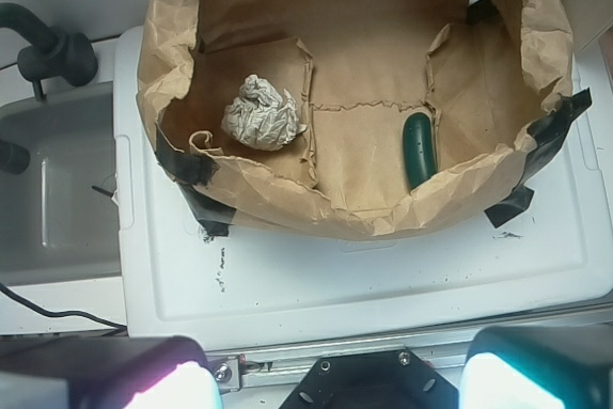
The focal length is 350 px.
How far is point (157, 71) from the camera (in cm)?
18.8
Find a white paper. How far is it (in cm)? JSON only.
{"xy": [262, 112], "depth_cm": 25.6}
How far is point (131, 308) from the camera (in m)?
0.29
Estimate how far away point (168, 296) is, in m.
0.29
